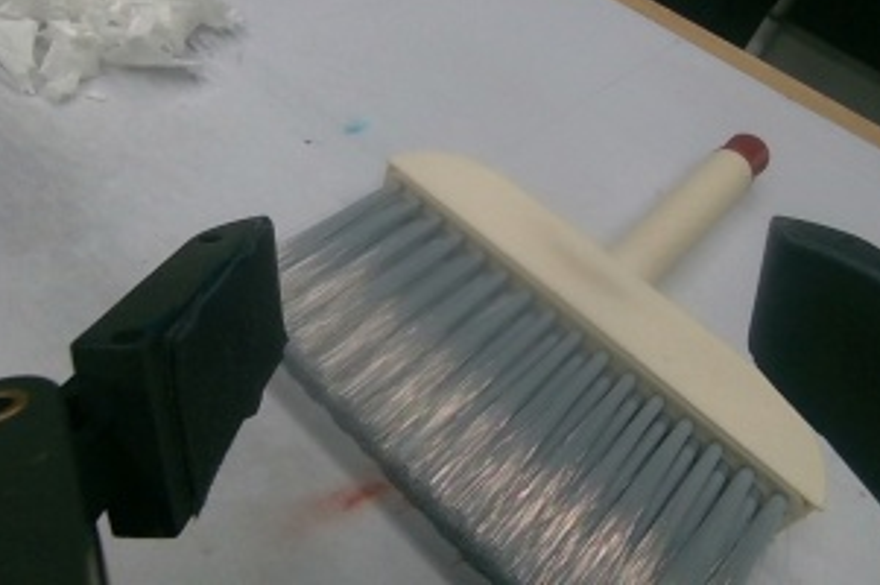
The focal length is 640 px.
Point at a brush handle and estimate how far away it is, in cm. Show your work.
Position in the image: (703, 197)
Opposite edges: (675, 187), (713, 225)
Apparent size = sqrt((713 - 675)**2 + (225 - 187)**2) = 54 px
True size ~ 2.3 cm
Distance = focal length * true size / apparent size = 640 * 2.3 / 54 = 27.3 cm
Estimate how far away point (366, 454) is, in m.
0.16
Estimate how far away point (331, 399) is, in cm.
16.4
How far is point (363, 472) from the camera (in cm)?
16.0
